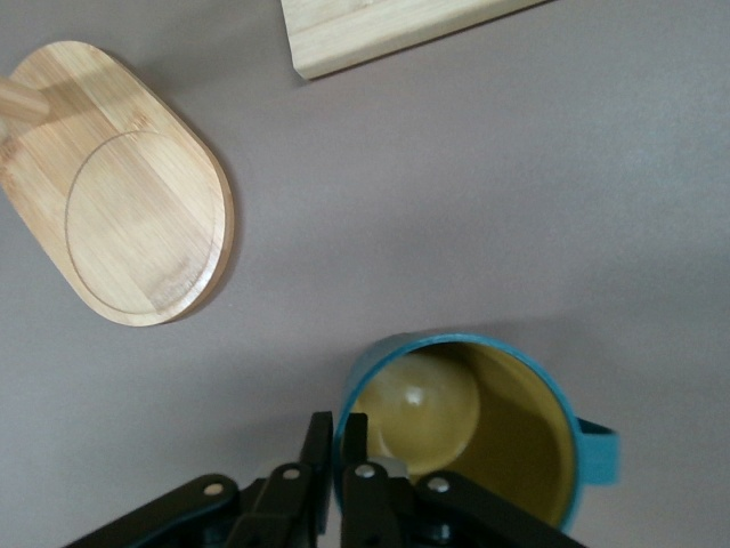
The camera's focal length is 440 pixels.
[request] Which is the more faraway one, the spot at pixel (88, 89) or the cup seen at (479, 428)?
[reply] The spot at pixel (88, 89) is the more distant one.
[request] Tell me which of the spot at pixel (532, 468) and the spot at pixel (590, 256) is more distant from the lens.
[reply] Farther: the spot at pixel (590, 256)
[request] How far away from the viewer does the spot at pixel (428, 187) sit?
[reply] 242 millimetres, roughly.
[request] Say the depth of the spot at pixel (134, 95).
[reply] Close to 272 millimetres.
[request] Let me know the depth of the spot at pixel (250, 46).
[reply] 266 millimetres.
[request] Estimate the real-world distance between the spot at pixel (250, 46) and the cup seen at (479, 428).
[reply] Roughly 253 millimetres.
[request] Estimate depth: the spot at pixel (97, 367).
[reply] The camera is 301 millimetres from the spot at pixel (97, 367).
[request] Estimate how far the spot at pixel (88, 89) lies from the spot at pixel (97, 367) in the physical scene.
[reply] 183 millimetres or so.
